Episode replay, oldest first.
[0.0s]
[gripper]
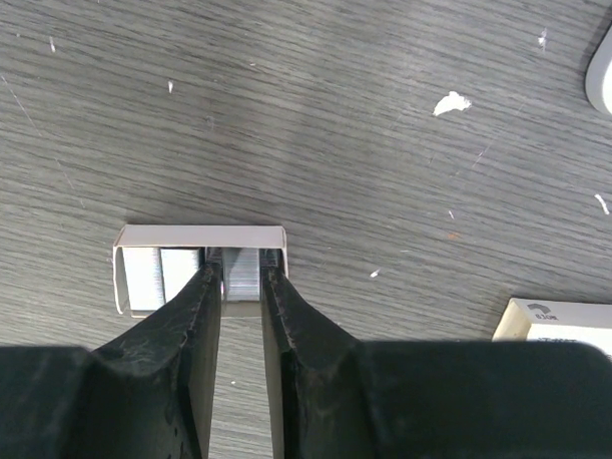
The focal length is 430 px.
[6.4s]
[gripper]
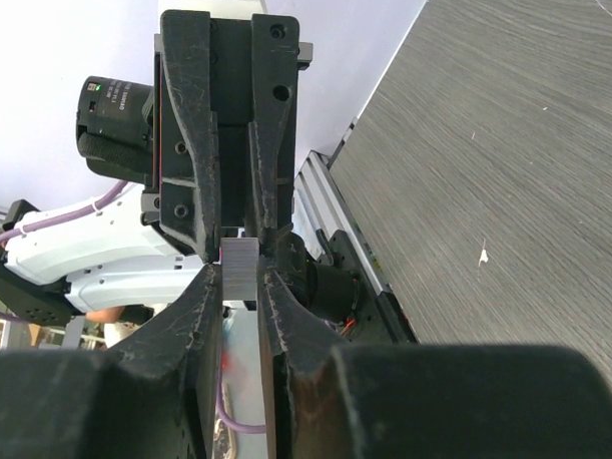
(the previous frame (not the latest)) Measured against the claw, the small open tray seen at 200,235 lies left.
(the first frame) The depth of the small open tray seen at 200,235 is fourteen centimetres.
